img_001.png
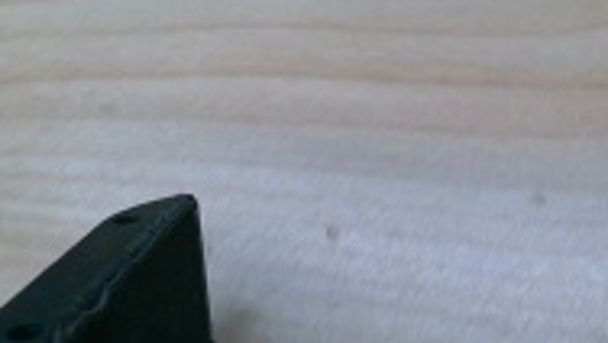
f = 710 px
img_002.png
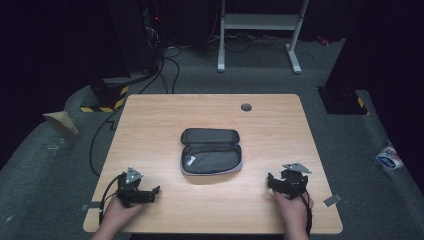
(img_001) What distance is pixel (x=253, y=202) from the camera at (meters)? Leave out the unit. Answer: 0.115
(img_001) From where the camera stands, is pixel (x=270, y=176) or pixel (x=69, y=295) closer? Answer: pixel (x=69, y=295)
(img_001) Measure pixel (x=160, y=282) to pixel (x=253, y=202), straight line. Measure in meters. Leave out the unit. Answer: 0.036
